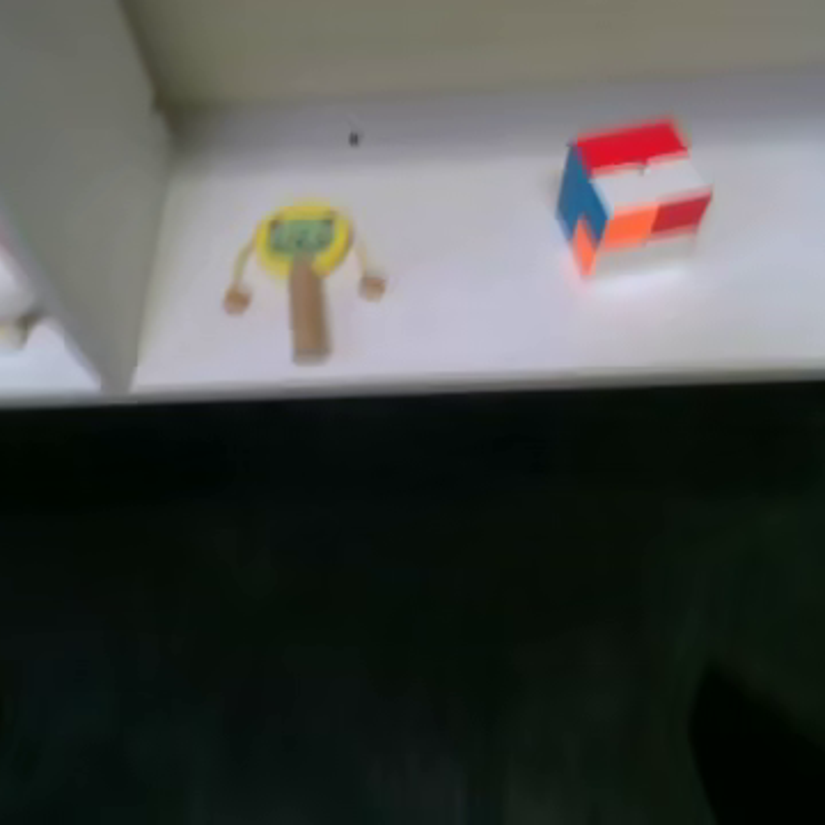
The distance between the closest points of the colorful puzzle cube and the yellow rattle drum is 9.2 centimeters.
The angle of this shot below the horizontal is 62 degrees.
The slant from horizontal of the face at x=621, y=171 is 2 degrees.
